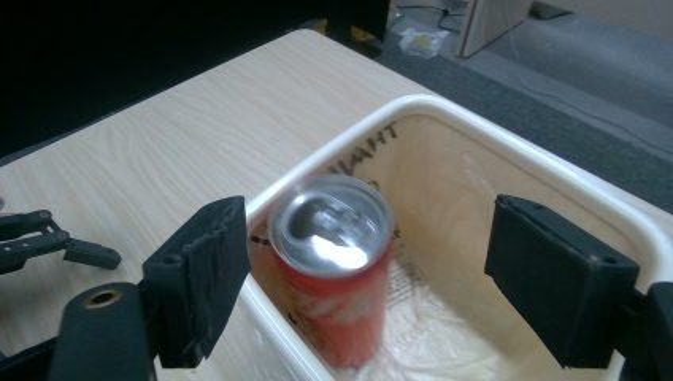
Between the spot at pixel (367,170) and the spot at pixel (346,237), the lens is nearest to the spot at pixel (346,237).
Between the spot at pixel (297,196) and the spot at pixel (134,121), the one closer to the camera is the spot at pixel (297,196).
The spot at pixel (35,94) appears at a camera distance of 86.9 cm.
The spot at pixel (310,205) appears at a camera distance of 16.3 cm.
The distance from the camera to the spot at pixel (119,259) comes out to 30.2 cm.
Going straight from the spot at pixel (35,94) to the spot at pixel (297,196) covers 105.2 cm.
